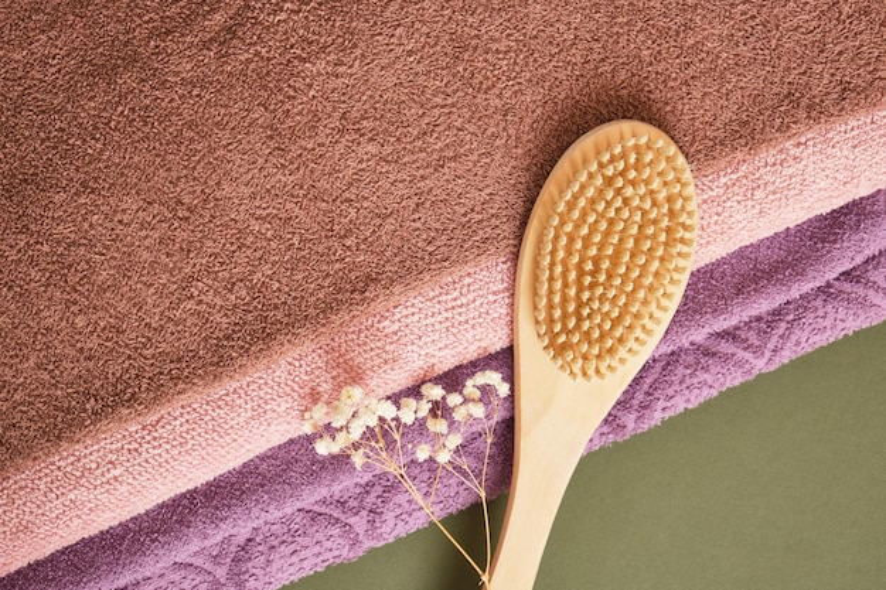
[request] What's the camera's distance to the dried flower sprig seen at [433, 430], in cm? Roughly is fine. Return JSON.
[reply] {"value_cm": 51}
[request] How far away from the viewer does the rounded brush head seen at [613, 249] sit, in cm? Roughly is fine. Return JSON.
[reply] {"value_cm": 50}
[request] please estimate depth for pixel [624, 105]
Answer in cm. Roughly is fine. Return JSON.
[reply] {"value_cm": 50}
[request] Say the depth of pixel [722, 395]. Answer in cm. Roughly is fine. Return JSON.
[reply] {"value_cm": 57}
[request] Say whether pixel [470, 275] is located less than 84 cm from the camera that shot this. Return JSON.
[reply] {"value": true}
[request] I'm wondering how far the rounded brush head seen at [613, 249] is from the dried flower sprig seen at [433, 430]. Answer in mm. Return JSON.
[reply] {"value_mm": 107}
